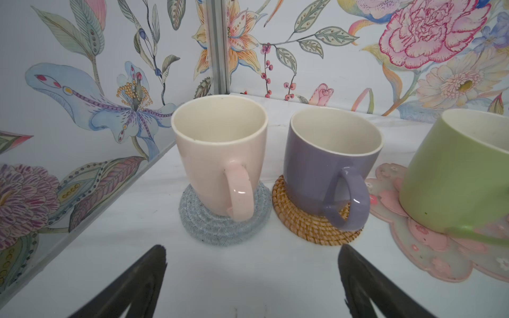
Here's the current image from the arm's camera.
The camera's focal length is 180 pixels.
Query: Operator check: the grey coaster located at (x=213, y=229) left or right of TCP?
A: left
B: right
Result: A: left
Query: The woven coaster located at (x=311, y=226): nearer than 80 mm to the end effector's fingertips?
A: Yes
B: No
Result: B: No
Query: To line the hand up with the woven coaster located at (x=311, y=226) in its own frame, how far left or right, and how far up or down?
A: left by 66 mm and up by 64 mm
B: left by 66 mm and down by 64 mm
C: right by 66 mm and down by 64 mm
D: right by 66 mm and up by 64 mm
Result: C: right by 66 mm and down by 64 mm
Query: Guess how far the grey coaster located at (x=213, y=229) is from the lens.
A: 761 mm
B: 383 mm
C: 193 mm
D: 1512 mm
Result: C: 193 mm
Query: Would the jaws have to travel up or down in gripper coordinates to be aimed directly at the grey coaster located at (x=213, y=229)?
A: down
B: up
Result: A: down
